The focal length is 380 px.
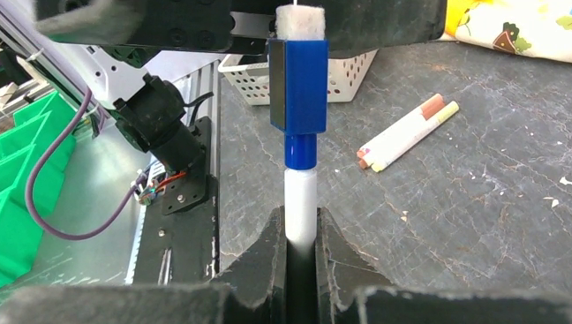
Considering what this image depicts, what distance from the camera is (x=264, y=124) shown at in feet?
1.920

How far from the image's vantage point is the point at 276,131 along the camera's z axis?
557 mm

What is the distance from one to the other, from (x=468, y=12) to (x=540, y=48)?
0.103 m

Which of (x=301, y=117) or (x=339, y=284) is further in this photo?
(x=301, y=117)

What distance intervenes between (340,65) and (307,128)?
409 millimetres

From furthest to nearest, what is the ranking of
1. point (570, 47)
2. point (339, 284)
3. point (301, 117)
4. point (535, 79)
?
point (535, 79), point (570, 47), point (301, 117), point (339, 284)

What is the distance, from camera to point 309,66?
0.093 meters

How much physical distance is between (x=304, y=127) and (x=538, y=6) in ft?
1.513

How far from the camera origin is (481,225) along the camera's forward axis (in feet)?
1.070

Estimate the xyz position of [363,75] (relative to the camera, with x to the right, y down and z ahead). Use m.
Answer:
(0.111, -0.123, 0.542)

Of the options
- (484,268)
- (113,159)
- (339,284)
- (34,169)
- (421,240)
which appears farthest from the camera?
(113,159)

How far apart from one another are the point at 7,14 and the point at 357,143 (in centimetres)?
68.3

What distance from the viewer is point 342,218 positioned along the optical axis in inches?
15.77

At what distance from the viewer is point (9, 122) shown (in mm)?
1249

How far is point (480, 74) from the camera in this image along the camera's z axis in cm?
45.0

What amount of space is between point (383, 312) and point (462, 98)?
461 millimetres

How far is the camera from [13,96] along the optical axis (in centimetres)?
126.0

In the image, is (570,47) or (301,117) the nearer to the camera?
(301,117)

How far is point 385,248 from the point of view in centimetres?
35.3

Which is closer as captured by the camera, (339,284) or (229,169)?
(339,284)

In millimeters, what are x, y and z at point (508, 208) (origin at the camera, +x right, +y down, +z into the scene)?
(198, 42, 326)

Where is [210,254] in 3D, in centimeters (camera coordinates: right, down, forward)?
(-8.8, 10.9, 45.0)

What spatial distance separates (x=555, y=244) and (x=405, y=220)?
0.408 feet
